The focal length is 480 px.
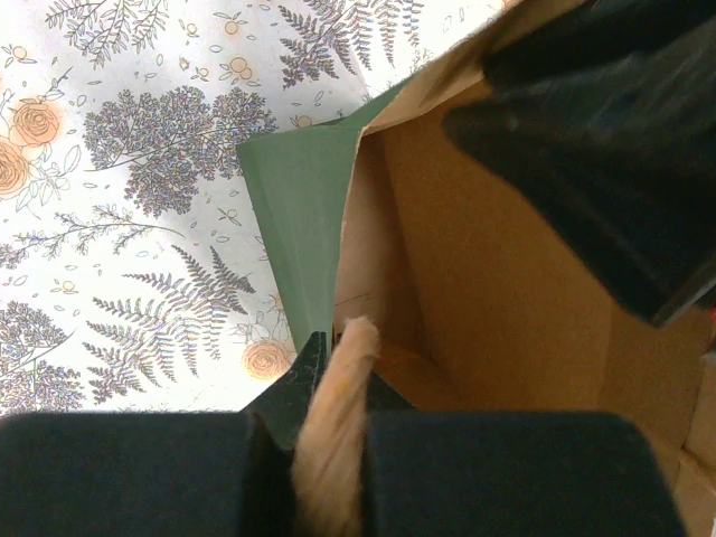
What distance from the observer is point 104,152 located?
33.0 centimetres

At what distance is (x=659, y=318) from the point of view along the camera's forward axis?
0.109 meters

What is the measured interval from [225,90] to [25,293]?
209 mm

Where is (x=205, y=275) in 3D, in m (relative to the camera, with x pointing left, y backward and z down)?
(0.118, -0.368, 0.006)

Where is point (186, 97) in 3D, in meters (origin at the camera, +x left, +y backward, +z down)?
(0.121, -0.333, -0.120)

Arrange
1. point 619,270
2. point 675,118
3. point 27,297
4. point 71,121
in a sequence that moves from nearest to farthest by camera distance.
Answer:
point 675,118
point 619,270
point 71,121
point 27,297

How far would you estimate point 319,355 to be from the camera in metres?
0.118

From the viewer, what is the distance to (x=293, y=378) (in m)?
0.100

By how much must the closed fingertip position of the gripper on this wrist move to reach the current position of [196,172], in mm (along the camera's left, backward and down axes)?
(111, -199, -90)

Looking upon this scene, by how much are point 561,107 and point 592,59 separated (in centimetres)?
3.2

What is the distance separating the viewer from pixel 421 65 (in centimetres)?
36.4

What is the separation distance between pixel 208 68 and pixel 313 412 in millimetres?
314

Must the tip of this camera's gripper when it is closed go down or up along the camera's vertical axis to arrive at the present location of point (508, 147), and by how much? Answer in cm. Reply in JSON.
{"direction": "up", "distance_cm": 5.1}

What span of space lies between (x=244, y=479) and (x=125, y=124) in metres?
0.353

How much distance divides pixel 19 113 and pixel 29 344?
16.7 centimetres

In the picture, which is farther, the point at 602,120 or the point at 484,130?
the point at 484,130

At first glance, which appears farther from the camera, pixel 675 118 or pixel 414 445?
pixel 675 118

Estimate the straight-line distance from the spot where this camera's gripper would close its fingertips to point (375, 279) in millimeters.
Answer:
192

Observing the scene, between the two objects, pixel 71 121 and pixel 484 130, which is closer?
pixel 484 130

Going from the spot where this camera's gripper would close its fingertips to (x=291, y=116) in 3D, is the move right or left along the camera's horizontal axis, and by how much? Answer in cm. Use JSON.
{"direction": "left", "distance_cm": 4.2}

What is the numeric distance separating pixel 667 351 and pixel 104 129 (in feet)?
1.135

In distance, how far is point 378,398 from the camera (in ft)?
0.297

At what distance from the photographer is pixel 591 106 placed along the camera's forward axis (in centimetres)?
8.6

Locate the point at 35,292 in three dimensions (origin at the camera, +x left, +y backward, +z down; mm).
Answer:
(238, -343, 18)

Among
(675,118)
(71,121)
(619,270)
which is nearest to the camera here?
(675,118)

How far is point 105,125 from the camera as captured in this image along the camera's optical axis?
326 mm

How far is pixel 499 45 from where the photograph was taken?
13.4 centimetres
